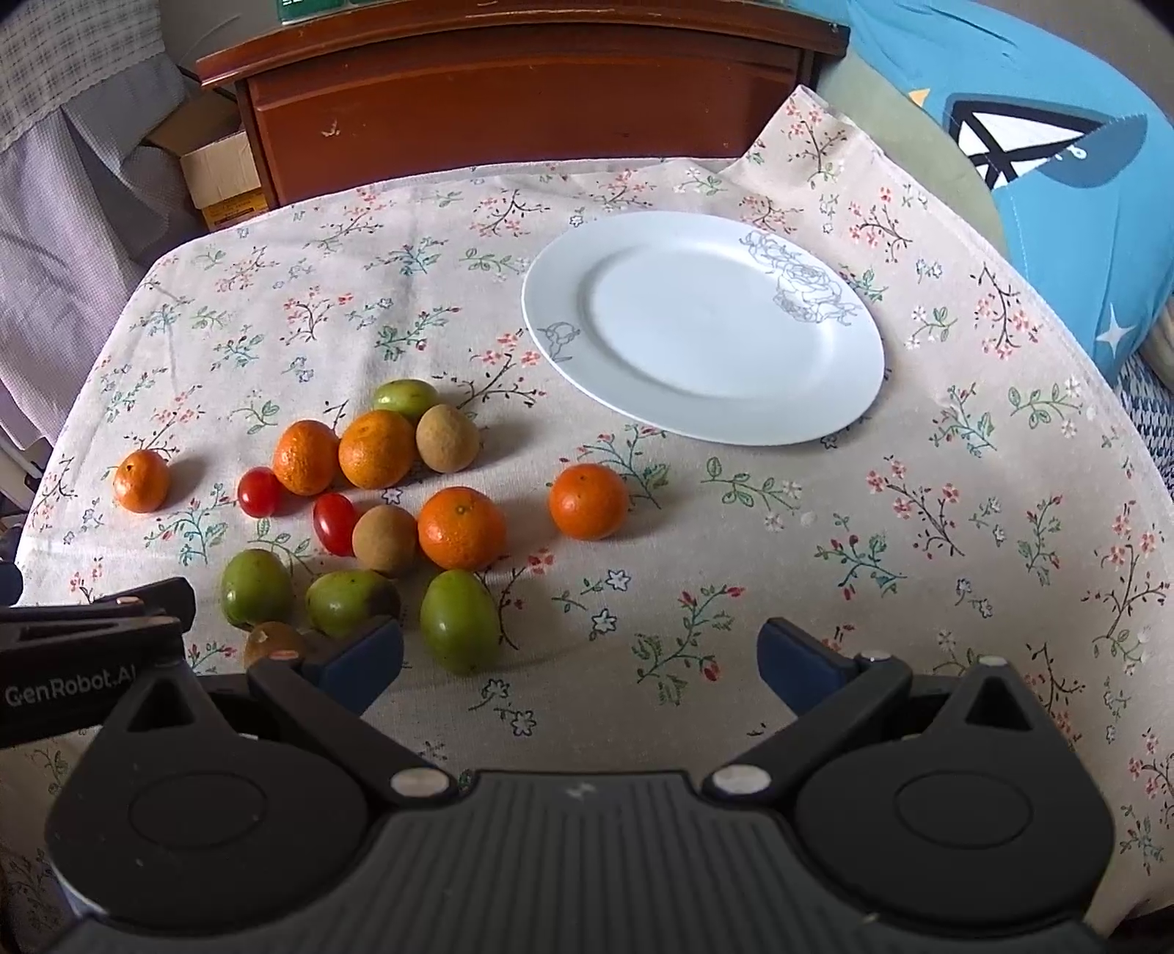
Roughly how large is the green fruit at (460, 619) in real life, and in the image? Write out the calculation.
Real span ≈ 3.6 cm
Opposite edges: (460, 570), (460, 674)
Span in the image = 674 − 570 = 104 px
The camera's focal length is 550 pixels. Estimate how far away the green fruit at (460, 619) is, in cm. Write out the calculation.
Depth = focal length × real span ÷ span in the image = 550 × 3.6 ÷ 104 = 19.0 cm
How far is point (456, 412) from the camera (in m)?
0.22
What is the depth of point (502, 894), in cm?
4.0
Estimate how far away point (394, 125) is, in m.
0.33
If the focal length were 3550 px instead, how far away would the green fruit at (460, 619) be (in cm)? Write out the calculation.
Depth = focal length × real span ÷ span in the image = 3550 × 3.6 ÷ 104 = 122.9 cm
